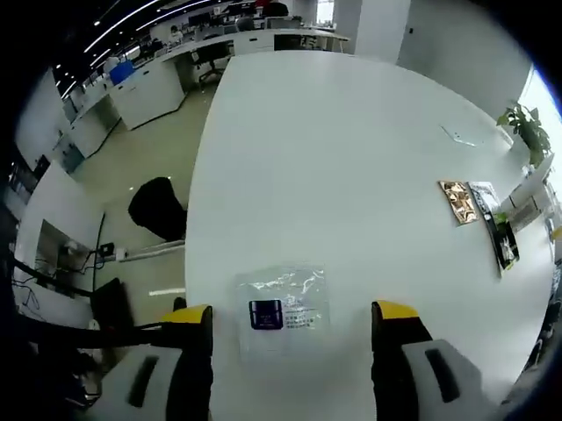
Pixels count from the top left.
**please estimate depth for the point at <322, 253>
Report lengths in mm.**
138 mm or so.

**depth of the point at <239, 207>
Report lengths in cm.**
Its depth is about 15.5 cm.

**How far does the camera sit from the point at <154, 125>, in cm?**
Roughly 152.4 cm from the viewpoint.

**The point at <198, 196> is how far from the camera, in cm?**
It's roughly 16.1 cm from the lens.

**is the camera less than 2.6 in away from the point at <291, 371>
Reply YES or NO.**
NO.

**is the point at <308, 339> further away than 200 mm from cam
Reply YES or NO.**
NO.

